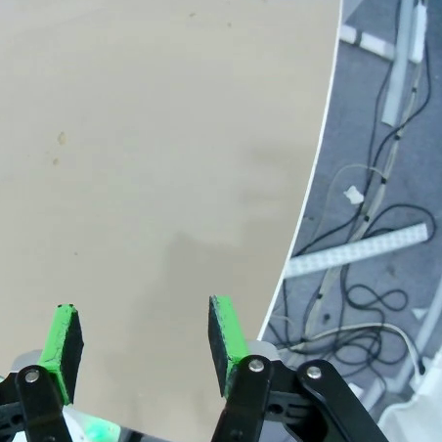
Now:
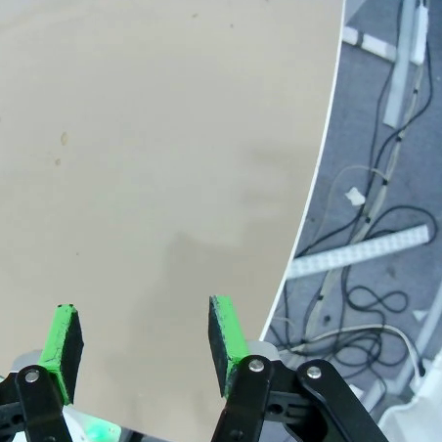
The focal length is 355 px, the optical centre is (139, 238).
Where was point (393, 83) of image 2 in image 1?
[392, 82]
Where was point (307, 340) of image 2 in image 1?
[307, 339]
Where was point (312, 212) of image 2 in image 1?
[310, 211]
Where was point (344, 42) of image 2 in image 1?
[342, 40]
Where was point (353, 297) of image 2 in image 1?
[352, 296]
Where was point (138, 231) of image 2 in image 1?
[136, 230]
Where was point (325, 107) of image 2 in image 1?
[322, 105]
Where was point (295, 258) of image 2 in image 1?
[294, 257]
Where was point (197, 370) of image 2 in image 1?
[195, 369]
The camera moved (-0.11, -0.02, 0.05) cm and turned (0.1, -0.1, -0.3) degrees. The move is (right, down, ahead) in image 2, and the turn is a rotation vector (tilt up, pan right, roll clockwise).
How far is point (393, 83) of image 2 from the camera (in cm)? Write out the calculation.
Same point in image 1: (392, 82)
Lens distortion: too large to triangulate
Estimated depth ≈ 92.5 cm
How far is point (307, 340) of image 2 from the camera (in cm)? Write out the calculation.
Same point in image 1: (307, 339)
Lens distortion: too large to triangulate
Estimated depth ≈ 116.6 cm
